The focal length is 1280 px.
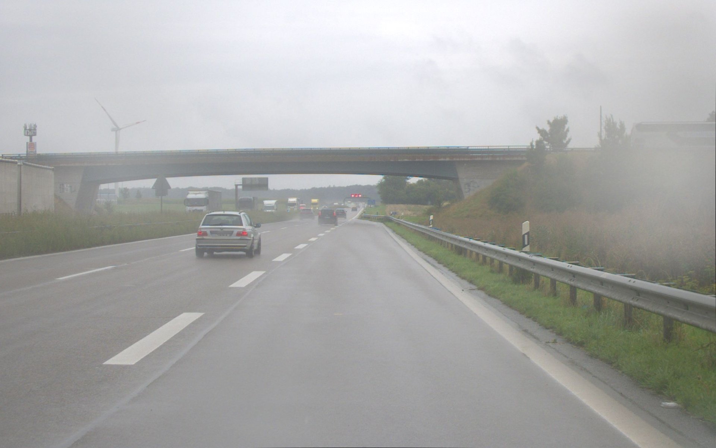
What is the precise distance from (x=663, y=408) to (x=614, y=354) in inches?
124

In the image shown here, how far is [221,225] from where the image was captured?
36992 mm

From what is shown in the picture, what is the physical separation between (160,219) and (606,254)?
119 feet

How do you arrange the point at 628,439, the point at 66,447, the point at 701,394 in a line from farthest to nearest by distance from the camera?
the point at 701,394, the point at 628,439, the point at 66,447

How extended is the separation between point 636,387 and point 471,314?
39.2ft

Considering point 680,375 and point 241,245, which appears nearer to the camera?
point 680,375

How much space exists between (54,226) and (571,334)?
30.1 metres

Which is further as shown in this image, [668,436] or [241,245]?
[241,245]

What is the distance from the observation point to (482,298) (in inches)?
876

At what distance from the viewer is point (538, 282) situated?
25.4 m

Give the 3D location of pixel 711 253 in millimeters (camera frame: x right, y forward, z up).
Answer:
(6440, 23144, -613)

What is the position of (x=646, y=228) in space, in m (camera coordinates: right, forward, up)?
(7.14, 31.38, -0.22)

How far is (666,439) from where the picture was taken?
28.3ft

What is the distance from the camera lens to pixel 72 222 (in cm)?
4629

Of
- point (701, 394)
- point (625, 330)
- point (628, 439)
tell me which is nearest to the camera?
point (628, 439)

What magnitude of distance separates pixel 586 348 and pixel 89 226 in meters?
35.8

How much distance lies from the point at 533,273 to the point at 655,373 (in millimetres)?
14353

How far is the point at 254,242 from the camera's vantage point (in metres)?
37.0

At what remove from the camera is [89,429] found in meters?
8.72

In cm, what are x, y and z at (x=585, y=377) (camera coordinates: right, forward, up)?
(214, 1188, -145)

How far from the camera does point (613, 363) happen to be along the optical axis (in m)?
12.8

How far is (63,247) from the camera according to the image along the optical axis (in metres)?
43.1

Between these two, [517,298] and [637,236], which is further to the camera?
[637,236]
